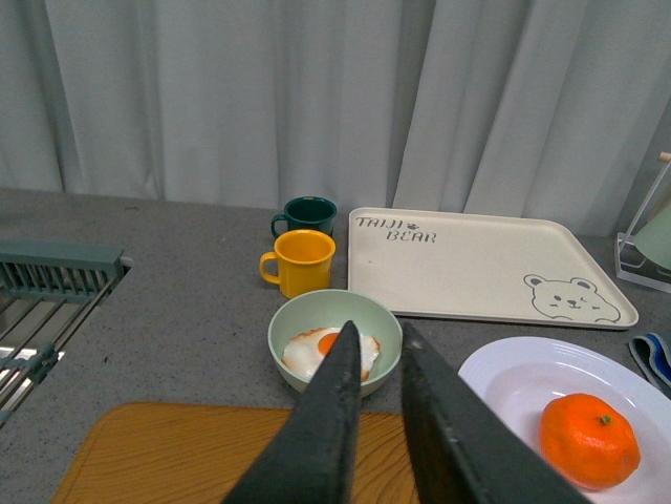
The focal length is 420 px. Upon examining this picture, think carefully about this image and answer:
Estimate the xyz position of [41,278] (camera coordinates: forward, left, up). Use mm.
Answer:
(617, 436, -31)

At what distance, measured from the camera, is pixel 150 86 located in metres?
0.655

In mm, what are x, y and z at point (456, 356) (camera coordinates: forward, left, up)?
(476, -139, -112)

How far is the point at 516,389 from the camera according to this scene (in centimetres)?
42.6

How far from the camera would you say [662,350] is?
481 mm

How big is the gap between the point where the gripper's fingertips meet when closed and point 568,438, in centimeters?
32.2

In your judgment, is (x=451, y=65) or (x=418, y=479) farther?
(x=451, y=65)

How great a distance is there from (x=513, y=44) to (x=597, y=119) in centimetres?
17.2

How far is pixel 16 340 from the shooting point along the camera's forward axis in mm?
525

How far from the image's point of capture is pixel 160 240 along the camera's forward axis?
64.5 centimetres

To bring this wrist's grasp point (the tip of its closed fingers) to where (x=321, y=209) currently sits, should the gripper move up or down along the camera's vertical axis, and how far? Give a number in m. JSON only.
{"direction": "up", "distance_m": 0.091}

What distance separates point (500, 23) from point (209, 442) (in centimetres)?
62.7

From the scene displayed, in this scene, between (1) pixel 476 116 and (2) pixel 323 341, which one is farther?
(1) pixel 476 116

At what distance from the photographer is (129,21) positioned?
1.983 ft

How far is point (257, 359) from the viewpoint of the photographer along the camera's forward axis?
0.450 metres

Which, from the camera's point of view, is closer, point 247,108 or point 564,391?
point 564,391

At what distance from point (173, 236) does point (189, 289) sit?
0.475ft

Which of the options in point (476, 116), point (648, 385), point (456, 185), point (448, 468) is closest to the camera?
point (448, 468)

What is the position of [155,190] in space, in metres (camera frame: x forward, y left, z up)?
(0.755, 0.324, 0.122)

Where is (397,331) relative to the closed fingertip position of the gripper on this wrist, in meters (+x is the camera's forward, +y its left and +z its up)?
(0.317, -0.053, -0.054)

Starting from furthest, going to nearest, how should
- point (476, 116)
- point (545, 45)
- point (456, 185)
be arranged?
point (456, 185), point (476, 116), point (545, 45)

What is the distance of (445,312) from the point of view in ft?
1.711

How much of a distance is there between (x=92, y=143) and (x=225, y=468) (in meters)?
0.602

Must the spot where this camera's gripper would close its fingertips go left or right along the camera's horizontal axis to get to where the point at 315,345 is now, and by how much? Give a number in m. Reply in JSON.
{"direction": "left", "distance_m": 0.031}

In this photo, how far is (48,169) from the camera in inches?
29.12

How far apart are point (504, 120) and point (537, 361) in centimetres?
36.9

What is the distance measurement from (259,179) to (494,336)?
44.8cm
